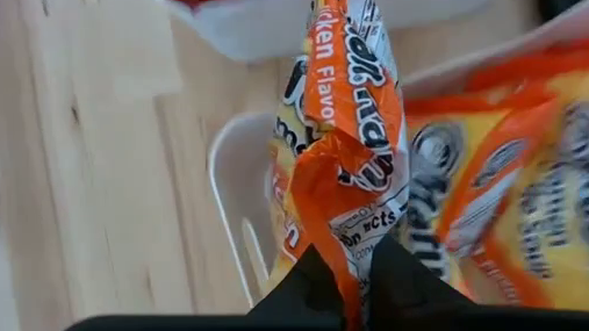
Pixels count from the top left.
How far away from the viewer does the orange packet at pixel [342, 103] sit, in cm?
About 8.6 cm from the camera.
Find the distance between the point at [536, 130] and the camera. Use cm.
It's about 13.4 cm away.
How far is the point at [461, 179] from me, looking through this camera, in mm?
130 mm from the camera.
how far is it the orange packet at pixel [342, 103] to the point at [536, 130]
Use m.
~0.091 m
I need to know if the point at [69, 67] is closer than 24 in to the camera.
yes
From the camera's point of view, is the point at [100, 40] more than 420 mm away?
no
